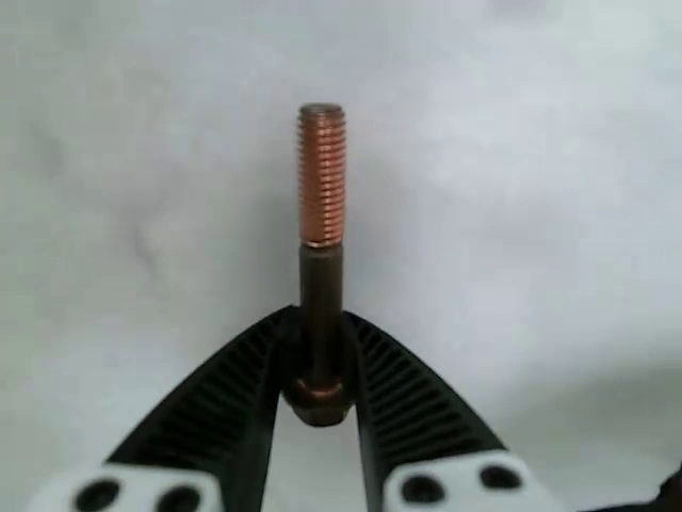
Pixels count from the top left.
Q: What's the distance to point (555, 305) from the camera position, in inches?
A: It's about 5.4 inches away.
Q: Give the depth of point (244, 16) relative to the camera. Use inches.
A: I'd estimate 3.7 inches.
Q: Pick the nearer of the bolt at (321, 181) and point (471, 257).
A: Pretty sure it's the bolt at (321, 181).
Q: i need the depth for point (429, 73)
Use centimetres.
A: About 9.9 centimetres from the camera.
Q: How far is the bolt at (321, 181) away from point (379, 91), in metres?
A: Straight line: 0.024 metres.
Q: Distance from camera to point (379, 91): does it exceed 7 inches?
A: no
